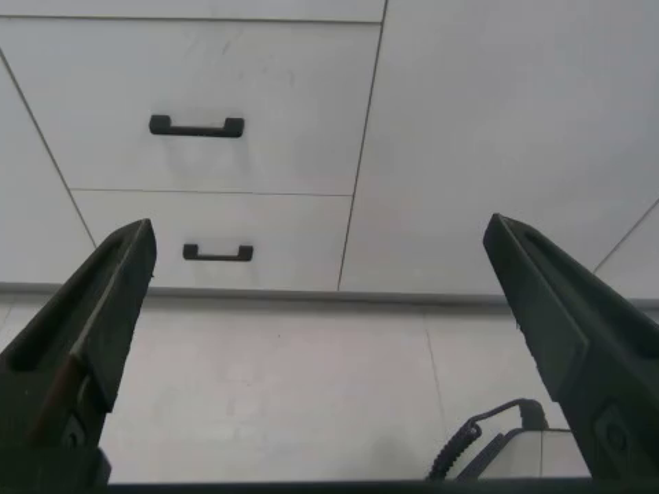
**Would you say the spot at pixel (x=562, y=393) or the pale floor at (x=264, y=398) is farther from the camera?**
the pale floor at (x=264, y=398)

**Depth of the spot at pixel (x=184, y=291) from the viewer? Report lengths in centimetres. No need to be exact.**
80 centimetres

**Give the depth of the spot at pixel (x=158, y=472) relative to the camera. Report lengths in centimetres. No need to be exact.**
65 centimetres

**Report the depth value at the spot at pixel (x=431, y=229). Report lengths in centimetres. No need to be exact.**
65 centimetres

**Say the depth of the spot at pixel (x=534, y=214). Report lengths in centimetres. No need to be exact.**
64 centimetres

